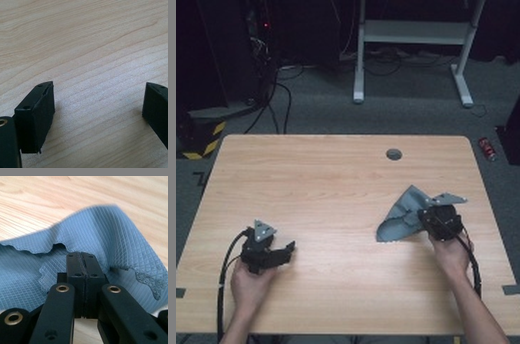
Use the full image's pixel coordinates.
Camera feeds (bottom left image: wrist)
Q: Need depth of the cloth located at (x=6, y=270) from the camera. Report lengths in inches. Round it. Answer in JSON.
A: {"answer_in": 6}
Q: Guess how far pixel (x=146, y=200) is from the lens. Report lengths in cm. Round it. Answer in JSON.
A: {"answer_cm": 23}
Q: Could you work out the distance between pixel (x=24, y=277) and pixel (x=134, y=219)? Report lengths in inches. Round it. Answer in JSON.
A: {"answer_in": 6}
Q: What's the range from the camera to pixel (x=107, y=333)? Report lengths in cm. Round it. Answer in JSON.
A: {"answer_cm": 7}
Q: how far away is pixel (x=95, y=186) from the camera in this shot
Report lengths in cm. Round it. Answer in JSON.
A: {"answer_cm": 23}
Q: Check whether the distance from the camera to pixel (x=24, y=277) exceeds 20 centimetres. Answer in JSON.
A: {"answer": false}
